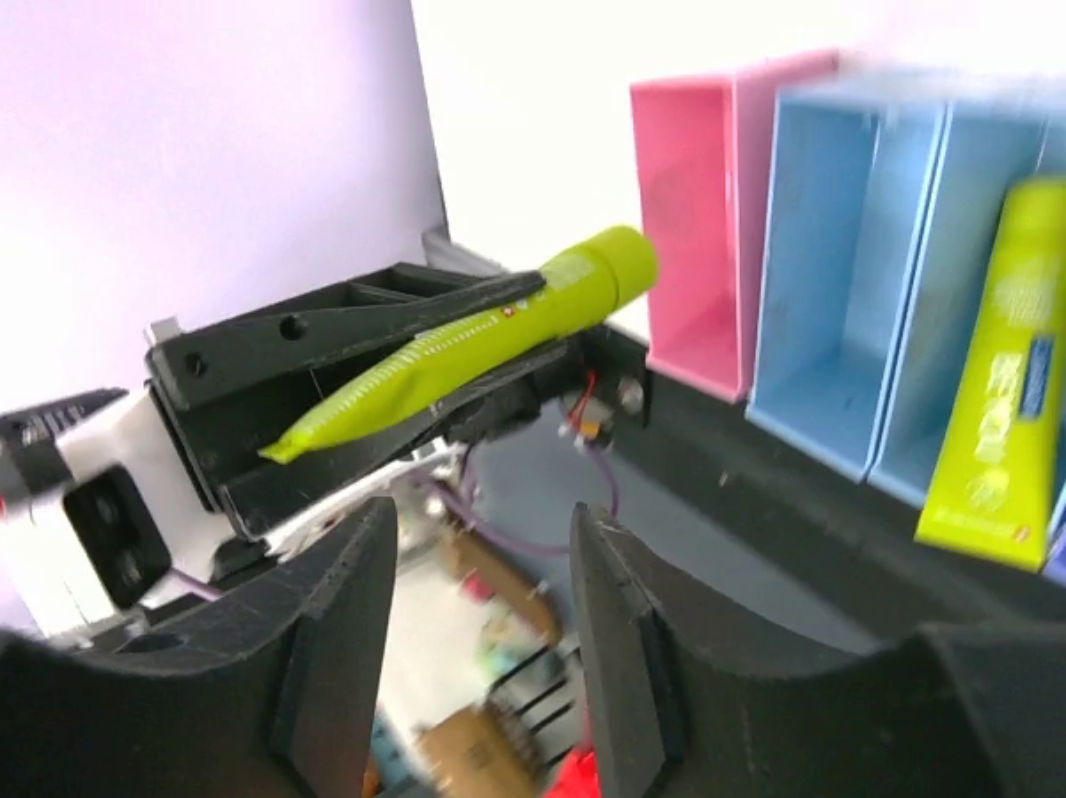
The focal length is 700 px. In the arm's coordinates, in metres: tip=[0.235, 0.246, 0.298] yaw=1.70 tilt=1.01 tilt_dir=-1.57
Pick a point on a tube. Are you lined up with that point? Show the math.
Tube: at (607, 270)
Where the gripper would land, going straight down: right of the image
Error right in the image ≈ -0.076 m
Error up in the image ≈ -0.012 m
Image right, in the arm's axes = (cos(yaw), sin(yaw)) = (cos(1.70), sin(1.70)) = (-0.129, 0.992)
Image up, in the arm's axes = (-sin(yaw), cos(yaw)) = (-0.992, -0.129)
Move = error right · image right + error up · image up = -0.076 · (-0.129, 0.992) + (-0.012) · (-0.992, -0.129) = (0.022, -0.074) m
Target = tip + move = (0.235, 0.246) + (0.022, -0.074) = (0.257, 0.172) m
Length of the move = √(0.022² + (-0.074)²) = 0.077 m
Lined up (within 0.02 m)? 0.077 ≥ 0.02, so no
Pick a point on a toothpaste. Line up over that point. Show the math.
Toothpaste: at (992, 479)
Where the gripper would land, going straight down: right of the image
Error right in the image ≈ 0.032 m (measured parallel to the ground, though from here the point appears left of the landing spot)
Error up in the image ≈ -0.093 m
Image right, in the arm's axes = (cos(yaw), sin(yaw)) = (cos(1.70), sin(1.70)) = (-0.129, 0.992)
Image up, in the arm's axes = (-sin(yaw), cos(yaw)) = (-0.992, -0.129)
Move = error right · image right + error up · image up = 0.032 · (-0.129, 0.992) + (-0.093) · (-0.992, -0.129) = (0.088, 0.044) m
Target = tip + move = (0.235, 0.246) + (0.088, 0.044) = (0.323, 0.290) m
Length of the move = √(0.088² + 0.044²) = 0.098 m
Lined up to begin with (within 0.02 m)? 0.098 ≥ 0.02, so no
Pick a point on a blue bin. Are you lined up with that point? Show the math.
Blue bin: at (859, 142)
Where the gripper would land, going straight down: right of the image
Error right in the image ≈ -0.107 m
Error up in the image ≈ -0.014 m
Image right, in the arm's axes = (cos(yaw), sin(yaw)) = (cos(1.70), sin(1.70)) = (-0.129, 0.992)
Image up, in the arm's axes = (-sin(yaw), cos(yaw)) = (-0.992, -0.129)
Move = error right · image right + error up · image up = -0.107 · (-0.129, 0.992) + (-0.014) · (-0.992, -0.129) = (0.028, -0.104) m
Target = tip + move = (0.235, 0.246) + (0.028, -0.104) = (0.263, 0.142) m
Length of the move = √(0.028² + (-0.104)²) = 0.108 m
Lined up (within 0.02 m)? 0.108 ≥ 0.02, so no
